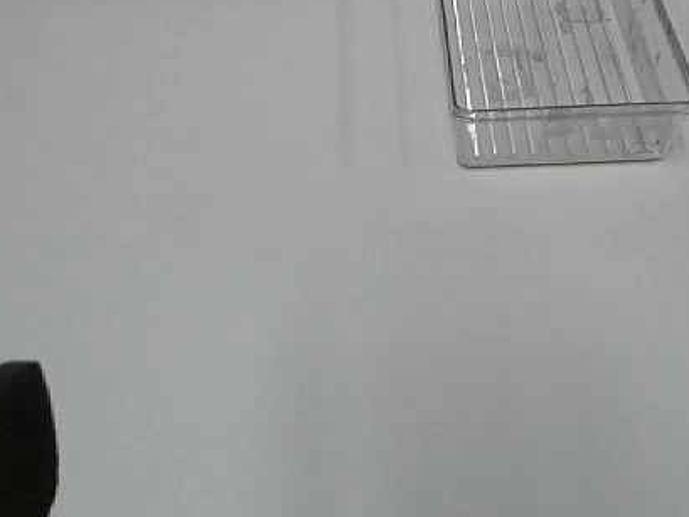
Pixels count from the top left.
What depth would a depth sensor at the camera report for the spot at (199, 88)? (in centimetres) Roughly is fine.
52 centimetres
What depth would a depth sensor at the camera report for the spot at (293, 479)? (in centimetres) Roughly is fine.
37 centimetres
What depth would a depth sensor at the camera report for the spot at (555, 438)? (in centimetres) Roughly is fine.
38 centimetres
